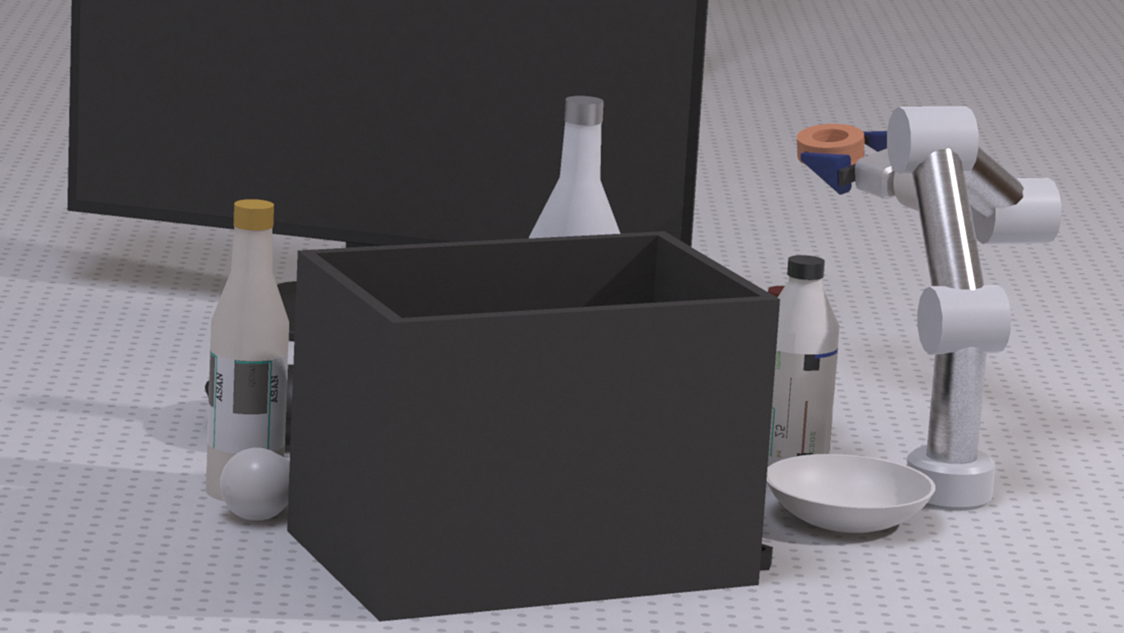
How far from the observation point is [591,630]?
2.55 metres

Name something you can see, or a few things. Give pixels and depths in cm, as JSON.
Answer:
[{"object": "monitor", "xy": [380, 113], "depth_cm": 322.9}, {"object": "bowl", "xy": [849, 491], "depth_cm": 286.2}]

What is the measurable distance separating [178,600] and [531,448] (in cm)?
27.4

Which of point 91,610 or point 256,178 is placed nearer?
point 91,610

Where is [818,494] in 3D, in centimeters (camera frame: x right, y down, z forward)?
(20.4, 14.1, 285.5)

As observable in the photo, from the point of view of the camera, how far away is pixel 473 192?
322.8 cm

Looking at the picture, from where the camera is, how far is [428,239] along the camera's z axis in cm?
325.0

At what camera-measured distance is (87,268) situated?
11.215ft

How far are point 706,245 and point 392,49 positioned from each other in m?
0.55

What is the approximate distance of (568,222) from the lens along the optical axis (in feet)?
9.32

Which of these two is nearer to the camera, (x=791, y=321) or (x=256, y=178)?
(x=791, y=321)

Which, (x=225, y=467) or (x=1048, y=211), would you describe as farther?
(x=1048, y=211)

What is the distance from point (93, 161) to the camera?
10.835 feet

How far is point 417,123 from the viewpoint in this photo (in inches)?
126.92

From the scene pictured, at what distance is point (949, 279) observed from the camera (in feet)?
9.33

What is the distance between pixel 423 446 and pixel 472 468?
43mm

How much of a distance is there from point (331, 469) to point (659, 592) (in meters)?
0.26

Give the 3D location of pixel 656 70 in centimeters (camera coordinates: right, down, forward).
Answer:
(8.3, -21.7, 316.3)
